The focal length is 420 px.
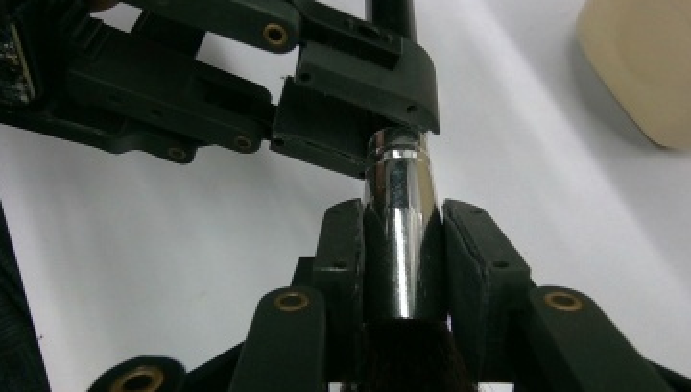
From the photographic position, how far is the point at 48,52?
4.13 inches

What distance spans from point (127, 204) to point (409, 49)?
0.159m

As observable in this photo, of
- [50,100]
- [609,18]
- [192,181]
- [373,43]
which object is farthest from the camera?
[192,181]

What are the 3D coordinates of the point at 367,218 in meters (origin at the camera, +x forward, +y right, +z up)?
(0.089, 0.005, -0.005)

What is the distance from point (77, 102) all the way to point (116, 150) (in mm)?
17

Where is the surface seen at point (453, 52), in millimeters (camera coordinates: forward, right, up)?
(200, 52, 69)

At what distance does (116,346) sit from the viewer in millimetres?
180

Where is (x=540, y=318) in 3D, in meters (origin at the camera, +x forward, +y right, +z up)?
(0.059, 0.029, -0.018)

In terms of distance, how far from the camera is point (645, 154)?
176mm

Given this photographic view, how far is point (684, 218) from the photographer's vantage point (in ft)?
0.548

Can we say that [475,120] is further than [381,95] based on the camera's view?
Yes

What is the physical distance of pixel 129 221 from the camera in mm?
195

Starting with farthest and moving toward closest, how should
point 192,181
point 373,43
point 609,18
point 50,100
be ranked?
1. point 192,181
2. point 609,18
3. point 50,100
4. point 373,43

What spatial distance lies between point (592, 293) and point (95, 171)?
0.751ft

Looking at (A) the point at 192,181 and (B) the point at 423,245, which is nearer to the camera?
(B) the point at 423,245

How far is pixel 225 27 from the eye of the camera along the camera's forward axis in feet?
0.300

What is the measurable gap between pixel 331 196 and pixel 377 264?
0.353ft

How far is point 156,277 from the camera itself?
18.7 centimetres

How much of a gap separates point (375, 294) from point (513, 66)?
158 mm

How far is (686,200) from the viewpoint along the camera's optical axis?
6.64 inches

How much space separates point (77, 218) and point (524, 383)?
20.4 cm

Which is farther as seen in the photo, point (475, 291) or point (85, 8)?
point (85, 8)

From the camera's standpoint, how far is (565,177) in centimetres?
17.8
